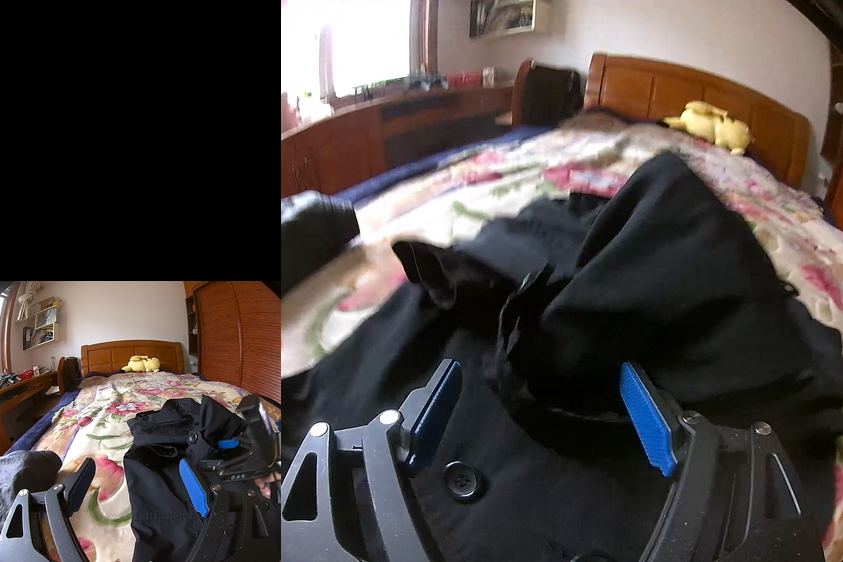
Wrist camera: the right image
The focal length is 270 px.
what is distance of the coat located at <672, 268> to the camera Close to 104 mm.
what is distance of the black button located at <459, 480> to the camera Close to 105 mm.
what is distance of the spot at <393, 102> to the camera Close to 746 mm.
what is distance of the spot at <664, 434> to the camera Close to 65 mm.
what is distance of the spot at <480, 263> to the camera Close to 185 mm.
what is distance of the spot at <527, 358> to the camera Close to 121 mm.
